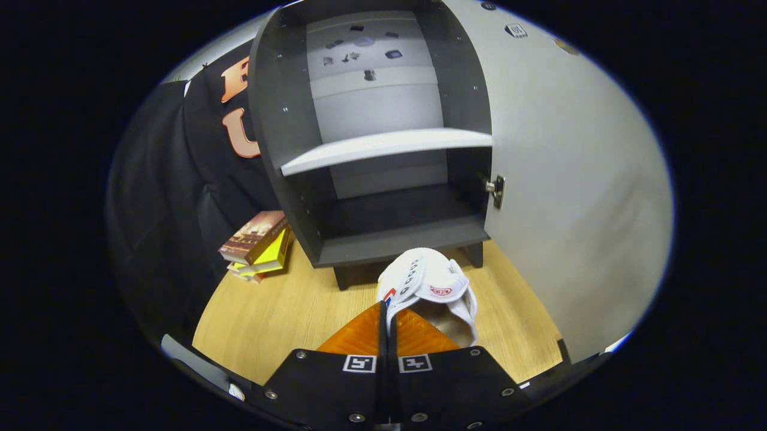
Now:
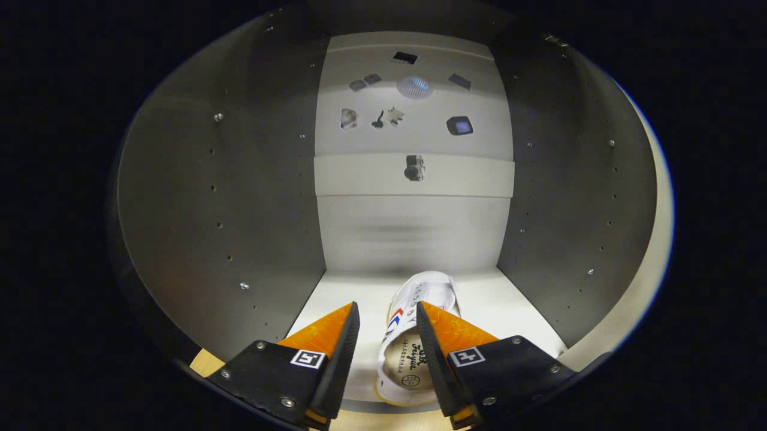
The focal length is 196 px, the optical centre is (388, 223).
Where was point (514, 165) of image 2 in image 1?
[433, 68]
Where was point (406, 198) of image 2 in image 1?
[368, 90]
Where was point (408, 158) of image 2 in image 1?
[365, 71]
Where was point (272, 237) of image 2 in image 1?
[297, 104]
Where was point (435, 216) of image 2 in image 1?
[388, 98]
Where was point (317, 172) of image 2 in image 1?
[313, 87]
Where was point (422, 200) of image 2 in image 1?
[378, 89]
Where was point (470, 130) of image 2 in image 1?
[400, 55]
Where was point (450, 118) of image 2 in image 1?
[387, 52]
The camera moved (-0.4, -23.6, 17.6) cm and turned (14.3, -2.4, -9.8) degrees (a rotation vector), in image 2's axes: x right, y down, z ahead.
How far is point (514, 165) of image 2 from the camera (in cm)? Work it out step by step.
Same point in image 1: (433, 68)
Lens distortion: too large to triangulate
Depth by eye: about 26.9 cm
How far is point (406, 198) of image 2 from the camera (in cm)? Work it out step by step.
Same point in image 1: (368, 90)
Lens distortion: too large to triangulate
Depth by eye: about 29.4 cm
